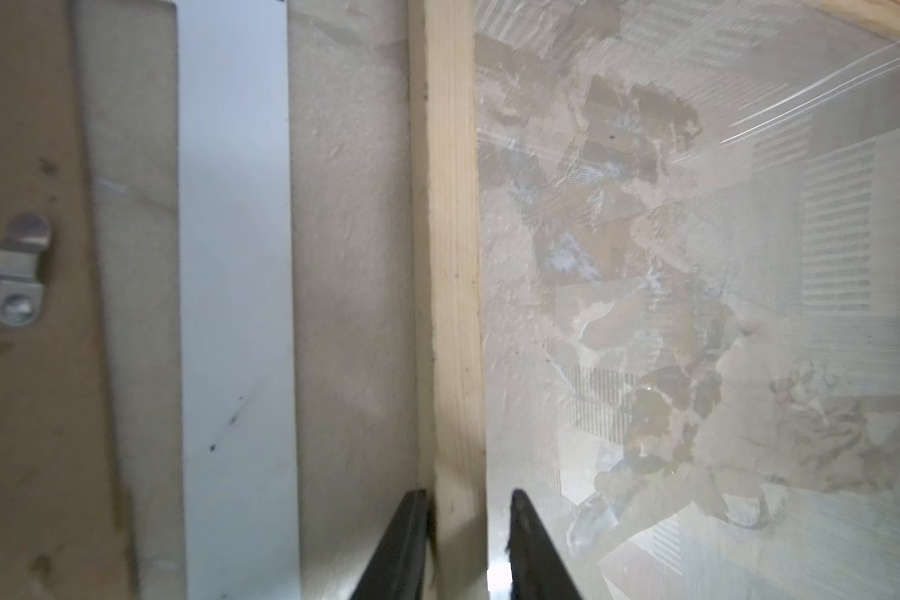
### Should the hand be moved left or right to match up with the brown backing board near (53,538)?
A. left
B. right
A

